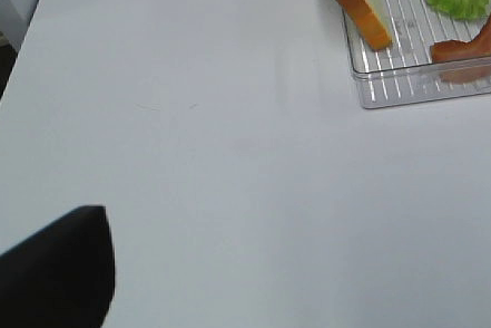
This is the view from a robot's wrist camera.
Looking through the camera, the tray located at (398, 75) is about 17 inches away.
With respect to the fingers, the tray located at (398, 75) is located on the right.
